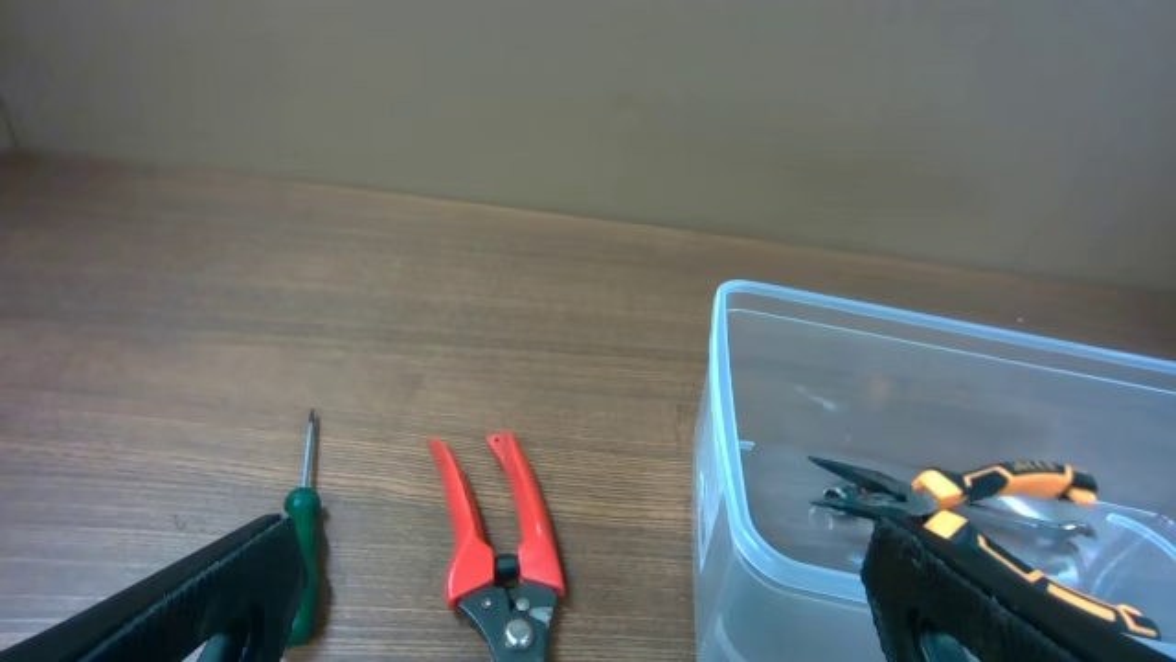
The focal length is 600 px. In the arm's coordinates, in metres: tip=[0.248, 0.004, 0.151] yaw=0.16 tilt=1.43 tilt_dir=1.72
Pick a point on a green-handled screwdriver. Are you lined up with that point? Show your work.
Green-handled screwdriver: at (300, 497)
Where the gripper would land if lowered vertically: below the picture
Offset right in the picture ≈ -0.114 m
Offset up in the picture ≈ 0.125 m
Picture right, in the arm's axes = (cos(yaw), sin(yaw)) = (cos(0.16), sin(0.16)) = (0.987, 0.159)
Picture up, in the arm's axes = (-sin(yaw), cos(yaw)) = (-0.159, 0.987)
Move = offset right × picture right + offset up × picture up = -0.114 × (0.987, 0.159) + 0.125 × (-0.159, 0.987) = (-0.132, 0.105) m
Target = tip + move = (0.248, 0.004) + (-0.132, 0.105) = (0.116, 0.109) m
Length of the move = √((-0.132)² + 0.105²) = 0.169 m
Lined up (within 0.02 m)? 0.169 ≥ 0.02, so no
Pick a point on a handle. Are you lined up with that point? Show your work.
Handle: at (1039, 479)
Where the gripper would land if lowered vertically: below the picture
Offset right in the picture ≈ 0.253 m
Offset up in the picture ≈ 0.154 m
Picture right, in the arm's axes = (cos(yaw), sin(yaw)) = (cos(0.16), sin(0.16)) = (0.987, 0.159)
Picture up, in the arm's axes = (-sin(yaw), cos(yaw)) = (-0.159, 0.987)
Move = offset right × picture right + offset up × picture up = 0.253 × (0.987, 0.159) + 0.154 × (-0.159, 0.987) = (0.225, 0.192) m
Target = tip + move = (0.248, 0.004) + (0.225, 0.192) = (0.473, 0.196) m
Length of the move = √(0.225² + 0.192²) = 0.296 m
Lined up (within 0.02 m)? 0.296 ≥ 0.02, so no
